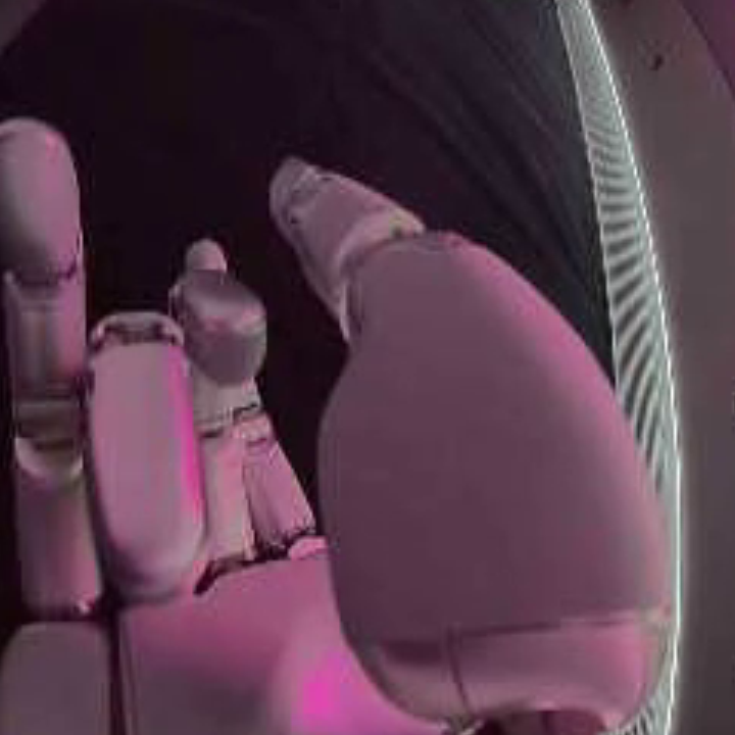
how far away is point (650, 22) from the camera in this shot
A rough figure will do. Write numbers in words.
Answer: one hundred seventy-eight centimetres
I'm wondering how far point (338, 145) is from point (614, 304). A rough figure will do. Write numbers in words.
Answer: one hundred thirty-two centimetres
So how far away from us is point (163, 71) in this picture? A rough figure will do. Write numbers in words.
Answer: sixty centimetres
